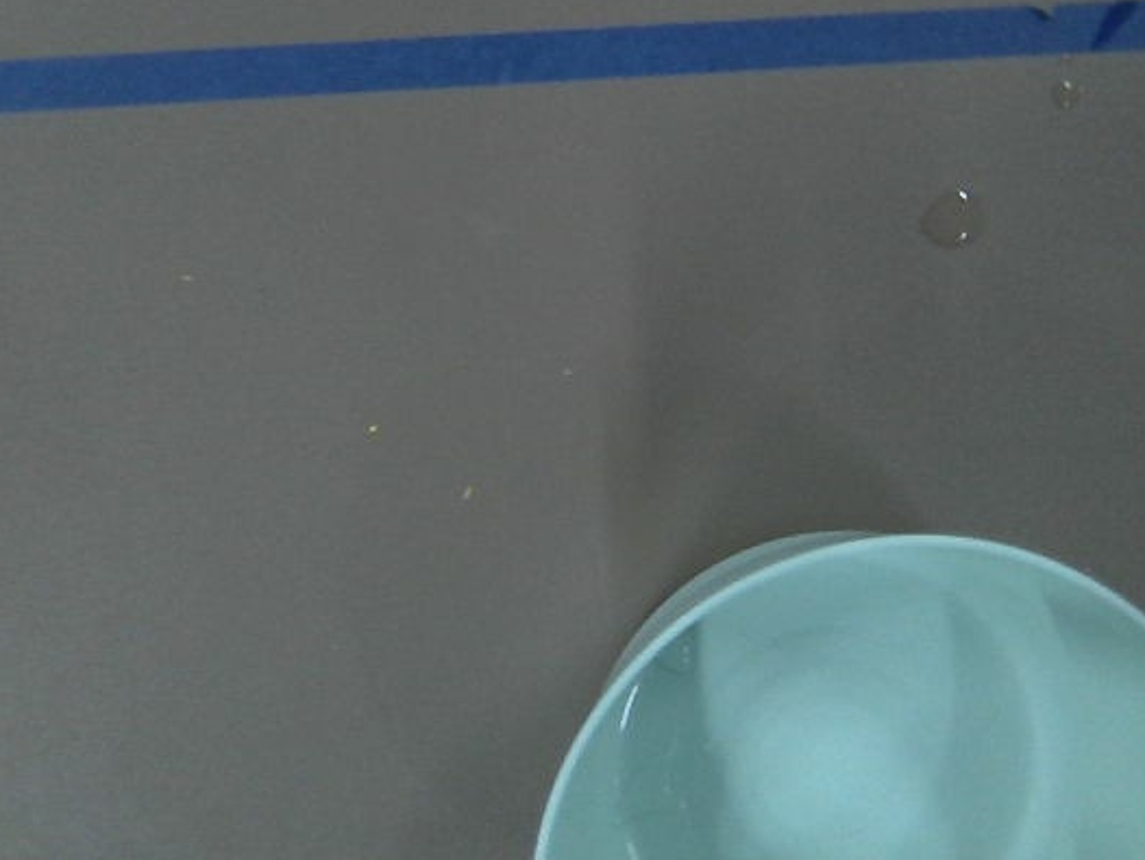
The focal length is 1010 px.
Q1. Please work out how wide the small droplet @ column 952, row 223 is. (Unit: millimeters) No need to be exact.
A1. 11 mm.

Q2. Estimate the distance between the camera and the small droplet @ column 952, row 223. (Unit: millimeters) No need to be exact.
A2. 188 mm.

